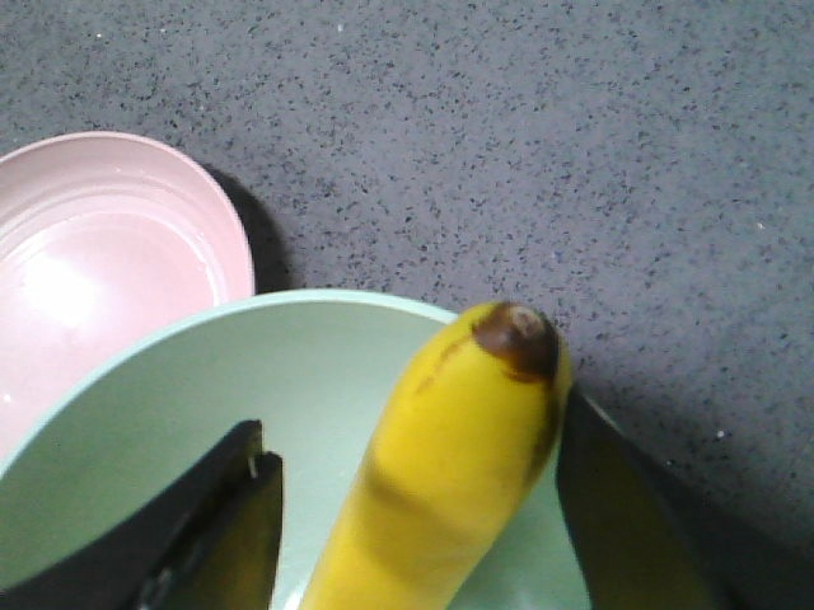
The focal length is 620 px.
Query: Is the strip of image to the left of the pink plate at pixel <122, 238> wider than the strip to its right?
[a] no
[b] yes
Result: a
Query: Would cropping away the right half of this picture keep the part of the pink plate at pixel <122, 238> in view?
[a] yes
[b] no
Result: a
